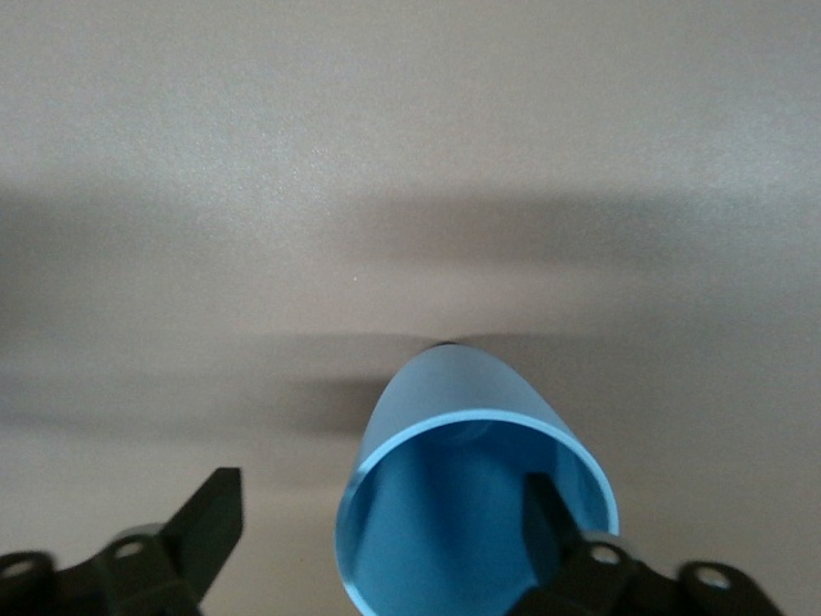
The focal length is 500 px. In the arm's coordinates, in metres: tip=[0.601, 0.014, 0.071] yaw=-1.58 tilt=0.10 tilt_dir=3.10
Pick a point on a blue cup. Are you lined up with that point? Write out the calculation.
Blue cup: at (429, 519)
Going straight down, the gripper lands at: (393, 416)
Gap right in the image ≈ 0.015 m
Gap up in the image ≈ -0.021 m
Image right, in the arm's axes = (cos(yaw), sin(yaw)) = (cos(-1.58), sin(-1.58)) = (-0.009, -1.000)
Image up, in the arm's axes = (-sin(yaw), cos(yaw)) = (1.000, -0.009)
Move = gap right × image right + gap up × image up = 0.015 × (-0.009, -1.000) + (-0.021) × (1.000, -0.009) = (-0.021, -0.015) m
Goal = tip + move = (0.601, 0.014) + (-0.021, -0.015) = (0.580, -0.001) m
Distance to move = √((-0.021)² + (-0.015)²) = 0.026 m
Lined up (within 0.02 m)? 0.026 ≥ 0.02, so no
